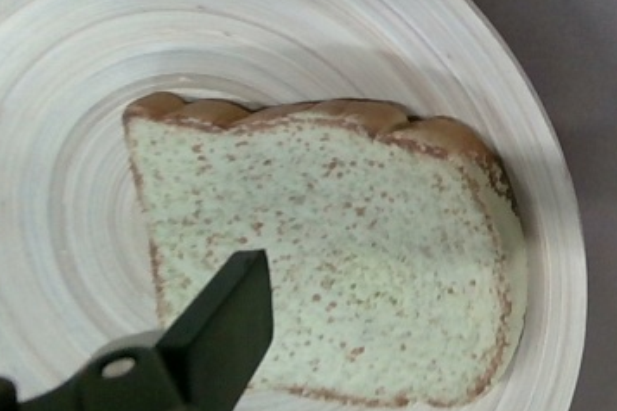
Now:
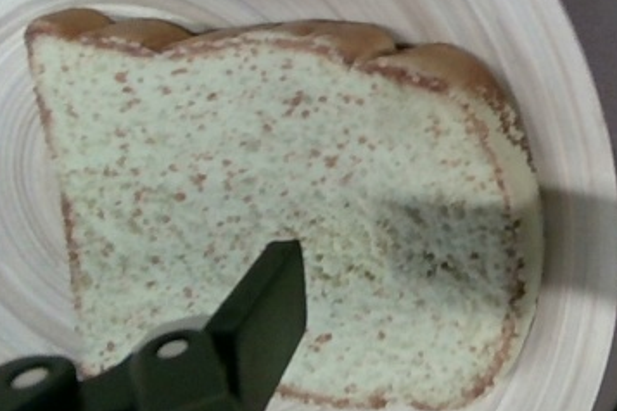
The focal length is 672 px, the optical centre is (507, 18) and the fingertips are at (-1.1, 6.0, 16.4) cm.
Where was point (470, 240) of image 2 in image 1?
[469, 270]
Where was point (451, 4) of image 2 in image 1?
[449, 87]
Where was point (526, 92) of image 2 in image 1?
[509, 154]
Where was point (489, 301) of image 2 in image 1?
[485, 318]
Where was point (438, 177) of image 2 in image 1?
[442, 222]
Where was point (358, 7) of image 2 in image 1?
[378, 89]
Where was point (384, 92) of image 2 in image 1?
[399, 158]
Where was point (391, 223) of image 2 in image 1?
[408, 258]
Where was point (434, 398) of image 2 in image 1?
[446, 396]
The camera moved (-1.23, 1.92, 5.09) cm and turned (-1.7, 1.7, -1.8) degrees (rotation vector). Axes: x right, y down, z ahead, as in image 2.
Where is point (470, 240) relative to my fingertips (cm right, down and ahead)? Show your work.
Same point in image 1: (469, 270)
Lens distortion: small
With the camera's turn undone = (469, 270) rotated by (1.7, -1.7, 1.8) degrees = (442, 246)
Disparity in x = 442 - 470 = -28 px
Pixels from centre = 442 - 507 = -65 px
Depth = (focal length * move right - pixels from centre * move ahead) / disparity = (672 * (-1.23) - (-65) * 5.09) / (-28) = (-826.56 - (-330.85)) / (-28) = -495.71 / (-28) = 17.7 cm
Right of the camera = (x - centre x) * depth / focal length = (470 - 507) * 17.7 / 672 = -1.0 cm
Down from the camera = (y - centre y) * depth / focal length = (240 - 18) * 17.7 / 672 = 5.8 cm
Offset = (right, down, depth) - fingertips = (-1.0, 5.8, 17.7) - (-1.1, 6.0, 16.4) = (0.1, -0.2, 1.3) cm
If I closed now, would that point be between the fingertips? maybe
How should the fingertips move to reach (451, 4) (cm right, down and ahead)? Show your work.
Same point in image 1: (449, 87)
Lens distortion: small
With the camera's turn undone = (449, 87) rotated by (1.7, -1.7, 1.8) degrees = (427, 65)
Disparity in y = 65 - 4 = 61 px
Pixels from centre = 65 - 18 = 47 px
Depth = (focal length * move down - pixels from centre * move ahead) / disparity = (672 * 1.92 - 47 * 5.09) / 61 = (1290.24 - 239.23) / 61 = 1051.01 / 61 = 17.2 cm
Right of the camera = (x - centre x) * depth / focal length = (451 - 507) * 17.2 / 672 = -1.4 cm
Down from the camera = (y - centre y) * depth / focal length = (4 - 18) * 17.2 / 672 = -0.4 cm
Offset = (right, down, depth) - fingertips = (-1.4, -0.4, 17.2) - (-1.1, 6.0, 16.4) = (-0.3, -6.4, 0.8) cm
If I closed now, would that point be between the fingertips? no
